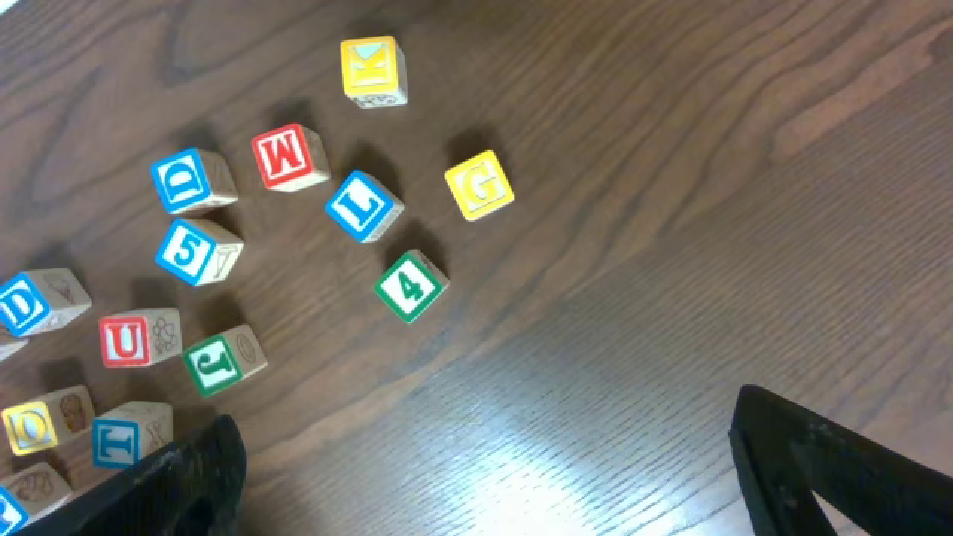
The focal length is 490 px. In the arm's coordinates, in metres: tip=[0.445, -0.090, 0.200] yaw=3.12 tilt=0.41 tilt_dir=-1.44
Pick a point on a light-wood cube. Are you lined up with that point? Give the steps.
Light-wood cube: at (51, 419)
Where the gripper would land: (494, 315)
Error right in the image ≈ -0.269 m
Error up in the image ≈ -0.065 m
Image right, in the arm's axes = (cos(yaw), sin(yaw)) = (cos(3.12), sin(3.12)) = (-1.000, 0.022)
Image up, in the arm's axes = (-sin(yaw), cos(yaw)) = (-0.022, -1.000)
Move = error right × image right + error up × image up = -0.269 × (-1.000, 0.022) + (-0.065) × (-0.022, -1.000) = (0.270, 0.059) m
Goal = tip + move = (0.445, -0.090) + (0.270, 0.059) = (0.715, -0.031) m
Length of the move = √(0.270² + 0.059²) = 0.276 m
Lined up (within 0.02 m)? 0.276 ≥ 0.02, so no
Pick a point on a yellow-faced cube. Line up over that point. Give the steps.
Yellow-faced cube: at (481, 188)
Where the gripper would land: (494, 315)
Error right in the image ≈ -0.008 m
Error up in the image ≈ 0.074 m
Image right, in the arm's axes = (cos(yaw), sin(yaw)) = (cos(3.12), sin(3.12)) = (-1.000, 0.022)
Image up, in the arm's axes = (-sin(yaw), cos(yaw)) = (-0.022, -1.000)
Move = error right × image right + error up × image up = -0.008 × (-1.000, 0.022) + 0.074 × (-0.022, -1.000) = (0.006, -0.074) m
Goal = tip + move = (0.445, -0.090) + (0.006, -0.074) = (0.451, -0.164) m
Length of the move = √(0.006² + (-0.074)²) = 0.074 m
Lined up to begin with (within 0.02 m)? 0.074 ≥ 0.02, so no
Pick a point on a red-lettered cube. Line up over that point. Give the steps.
Red-lettered cube: at (286, 148)
Where the gripper would land: (494, 315)
Error right in the image ≈ -0.117 m
Error up in the image ≈ 0.096 m
Image right, in the arm's axes = (cos(yaw), sin(yaw)) = (cos(3.12), sin(3.12)) = (-1.000, 0.022)
Image up, in the arm's axes = (-sin(yaw), cos(yaw)) = (-0.022, -1.000)
Move = error right × image right + error up × image up = -0.117 × (-1.000, 0.022) + 0.096 × (-0.022, -1.000) = (0.115, -0.099) m
Goal = tip + move = (0.445, -0.090) + (0.115, -0.099) = (0.560, -0.189) m
Length of the move = √(0.115² + (-0.099)²) = 0.152 m
Lined up to begin with (within 0.02 m)? 0.152 ≥ 0.02, so no
